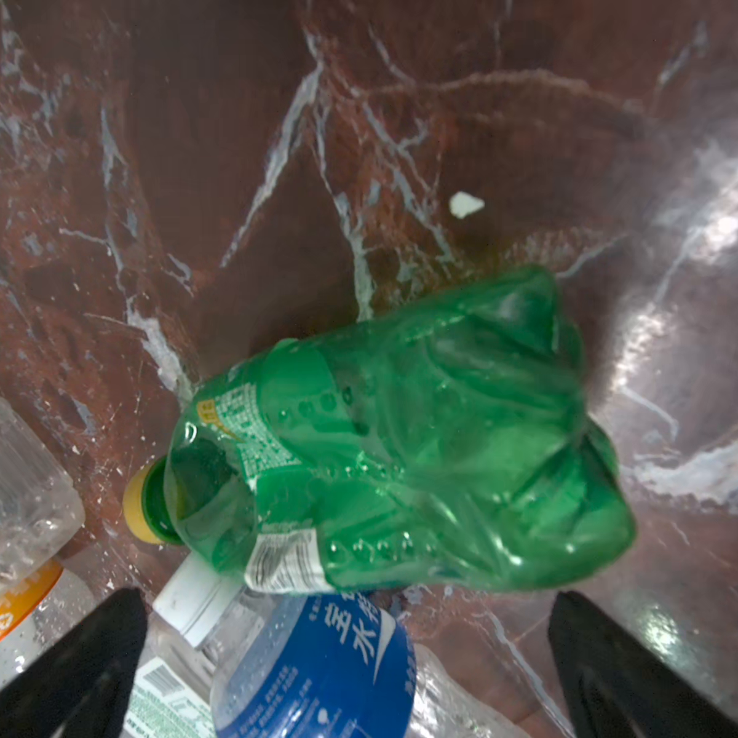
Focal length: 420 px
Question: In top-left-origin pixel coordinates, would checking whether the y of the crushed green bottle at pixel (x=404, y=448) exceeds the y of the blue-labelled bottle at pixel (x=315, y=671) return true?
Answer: no

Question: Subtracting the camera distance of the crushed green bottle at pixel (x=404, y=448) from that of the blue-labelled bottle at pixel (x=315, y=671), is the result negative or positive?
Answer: positive

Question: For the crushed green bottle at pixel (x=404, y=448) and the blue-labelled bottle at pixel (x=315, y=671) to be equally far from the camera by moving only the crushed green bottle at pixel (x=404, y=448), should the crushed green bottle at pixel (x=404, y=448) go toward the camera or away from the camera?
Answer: away from the camera

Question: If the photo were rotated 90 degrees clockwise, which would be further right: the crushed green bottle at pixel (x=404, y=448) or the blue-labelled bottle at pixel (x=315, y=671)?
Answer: the crushed green bottle

